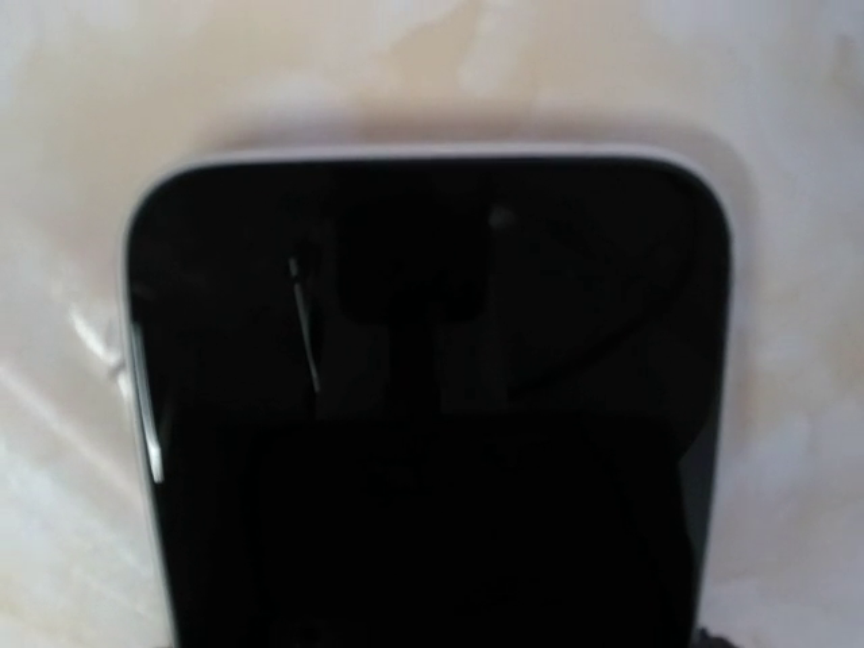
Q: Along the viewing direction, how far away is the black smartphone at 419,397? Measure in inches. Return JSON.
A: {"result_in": 3.1}
